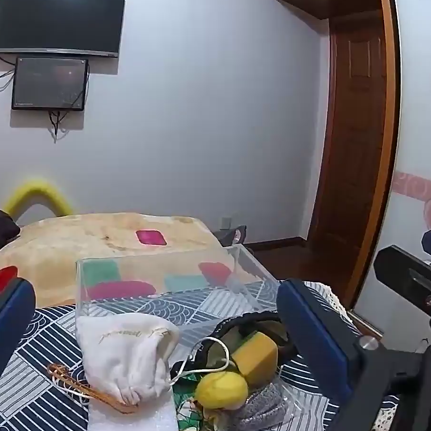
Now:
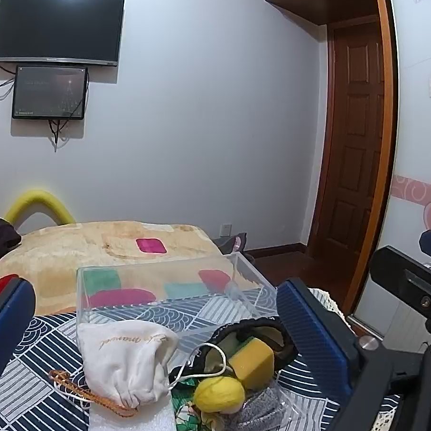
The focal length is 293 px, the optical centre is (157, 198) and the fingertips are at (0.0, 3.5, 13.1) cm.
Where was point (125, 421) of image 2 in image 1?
[125, 417]
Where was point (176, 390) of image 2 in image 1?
[178, 386]
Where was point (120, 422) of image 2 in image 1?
[120, 419]
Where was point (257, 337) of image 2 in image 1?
[261, 331]
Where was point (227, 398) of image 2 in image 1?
[229, 393]
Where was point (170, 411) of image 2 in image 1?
[171, 407]
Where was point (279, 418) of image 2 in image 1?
[282, 414]
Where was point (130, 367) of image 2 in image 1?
[131, 362]
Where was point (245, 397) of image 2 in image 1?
[248, 392]
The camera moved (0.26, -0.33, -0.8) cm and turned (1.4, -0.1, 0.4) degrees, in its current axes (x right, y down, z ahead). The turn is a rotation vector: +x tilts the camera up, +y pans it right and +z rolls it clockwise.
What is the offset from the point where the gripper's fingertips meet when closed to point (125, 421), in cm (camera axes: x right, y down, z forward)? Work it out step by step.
Match in image 1: (125, 417)
Lens distortion: too large to triangulate
Depth by eye ≈ 20.0 cm
Right of the camera ≈ -2.8 cm
Down from the camera ≈ 19.5 cm
From the fingertips = (right, down, depth) - fingertips = (-2.8, 19.5, 20.0) - (0.0, 3.5, 13.1) = (-2.8, 16.0, 6.9) cm
Is that point where the fingertips would close? no
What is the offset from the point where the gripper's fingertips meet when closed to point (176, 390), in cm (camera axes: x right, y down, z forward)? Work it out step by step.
Match in image 1: (178, 386)
Lens distortion: too large to triangulate
Depth by eye ≈ 25.5 cm
Right of the camera ≈ 2.0 cm
Down from the camera ≈ 19.9 cm
From the fingertips = (right, down, depth) - fingertips = (2.0, 19.9, 25.5) - (0.0, 3.5, 13.1) = (2.0, 16.4, 12.4) cm
Is that point where the fingertips would close? no
